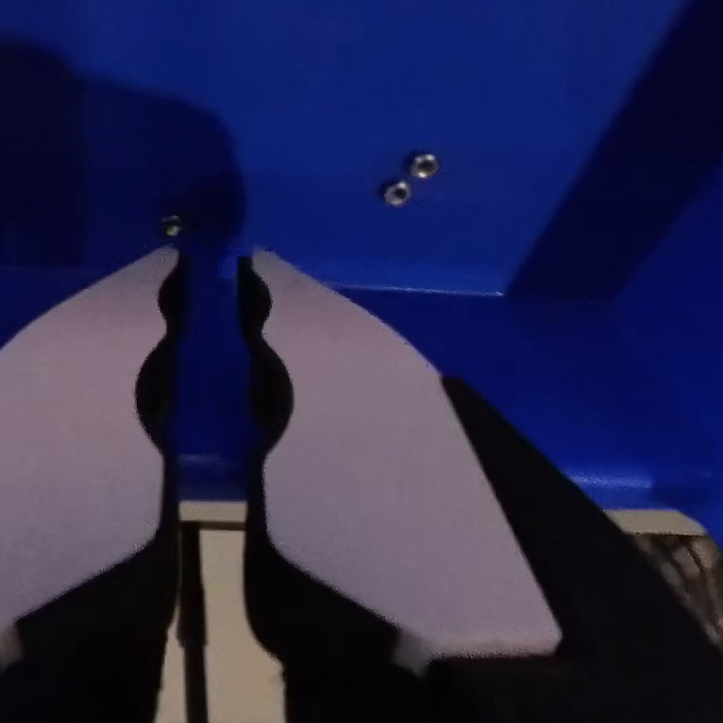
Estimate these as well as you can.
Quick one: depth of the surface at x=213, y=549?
Looks like 998 millimetres.
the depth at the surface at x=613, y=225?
Roughly 173 millimetres from the viewpoint.
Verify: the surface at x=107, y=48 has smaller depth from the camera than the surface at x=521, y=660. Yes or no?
No
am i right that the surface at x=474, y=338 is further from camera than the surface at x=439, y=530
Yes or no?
Yes
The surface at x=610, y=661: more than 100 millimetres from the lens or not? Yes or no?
No
